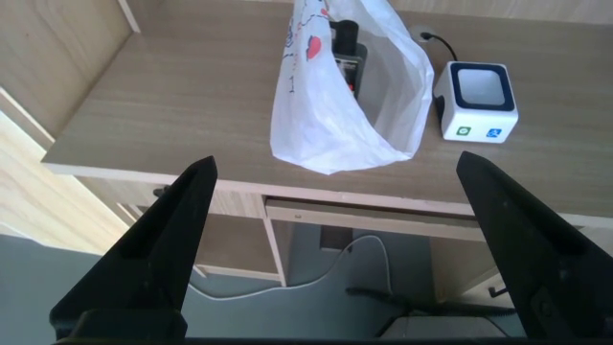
Euclidean distance pixel (502, 225) to the shopping bag at pixel (346, 96)	25.1 cm
pixel (247, 54) depth (from camera)	59.0 cm
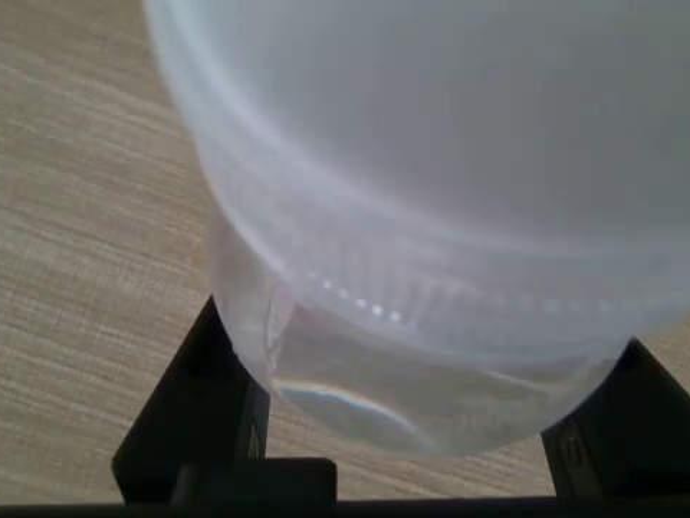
Euclidean distance pixel (13, 140) to pixel (140, 59)	6.8 cm
pixel (13, 140) depth (from camera)	21.5 cm
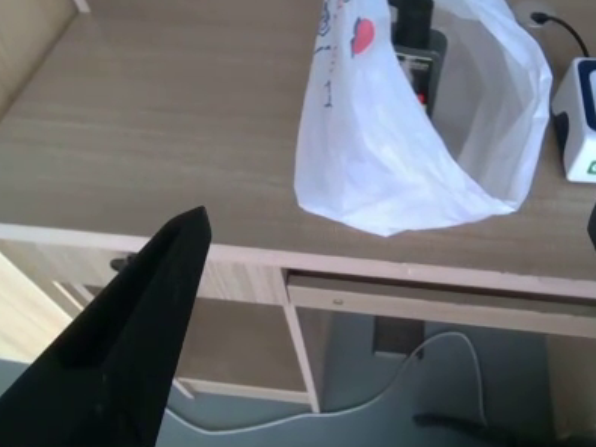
Euclidean distance pixel (103, 314) to the bag at pixel (382, 157)	28.0 cm
the bag at pixel (382, 157) depth (from camera)	35.0 cm
